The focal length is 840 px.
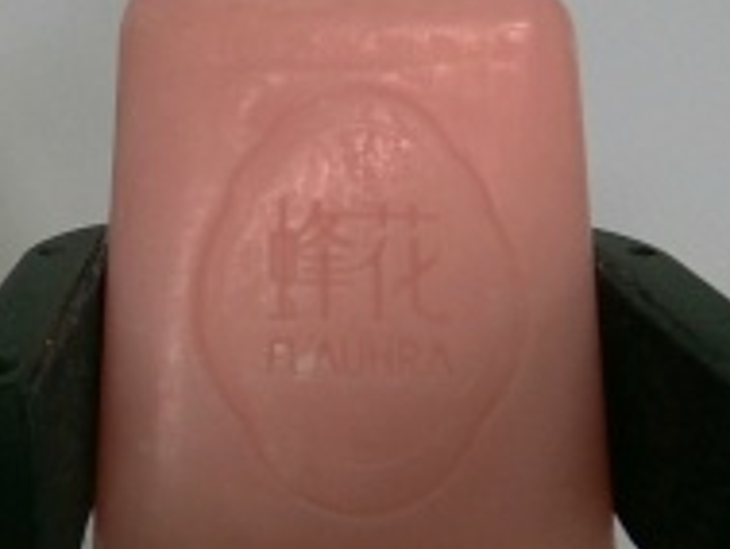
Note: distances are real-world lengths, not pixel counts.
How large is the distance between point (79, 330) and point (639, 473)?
0.056 meters

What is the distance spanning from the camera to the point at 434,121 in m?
0.087

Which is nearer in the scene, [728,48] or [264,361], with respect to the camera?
[264,361]

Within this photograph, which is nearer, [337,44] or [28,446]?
[28,446]

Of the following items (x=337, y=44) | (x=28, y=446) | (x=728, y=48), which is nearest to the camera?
(x=28, y=446)

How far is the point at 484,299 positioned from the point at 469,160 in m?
0.014

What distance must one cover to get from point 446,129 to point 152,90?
0.100 feet

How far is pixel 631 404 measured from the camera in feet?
0.285

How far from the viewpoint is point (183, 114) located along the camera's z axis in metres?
0.084

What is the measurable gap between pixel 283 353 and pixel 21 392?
0.026 m

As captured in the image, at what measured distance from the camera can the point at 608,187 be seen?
0.693 ft

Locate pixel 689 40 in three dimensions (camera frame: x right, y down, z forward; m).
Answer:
(0.082, -0.061, 0.227)

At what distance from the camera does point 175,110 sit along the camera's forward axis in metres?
0.084

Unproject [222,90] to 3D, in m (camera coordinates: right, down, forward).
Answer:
(-0.015, -0.019, 0.085)

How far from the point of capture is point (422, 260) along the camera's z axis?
8.5cm

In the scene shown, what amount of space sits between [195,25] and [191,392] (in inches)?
1.49

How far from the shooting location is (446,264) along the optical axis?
3.35 inches

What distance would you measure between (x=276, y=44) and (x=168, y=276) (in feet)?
0.087

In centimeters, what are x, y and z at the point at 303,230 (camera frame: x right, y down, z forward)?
(-0.6, -0.4, 8.3)

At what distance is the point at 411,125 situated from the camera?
87mm

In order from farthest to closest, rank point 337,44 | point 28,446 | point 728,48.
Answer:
1. point 728,48
2. point 337,44
3. point 28,446

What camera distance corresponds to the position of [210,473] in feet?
0.261

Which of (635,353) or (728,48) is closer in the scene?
(635,353)
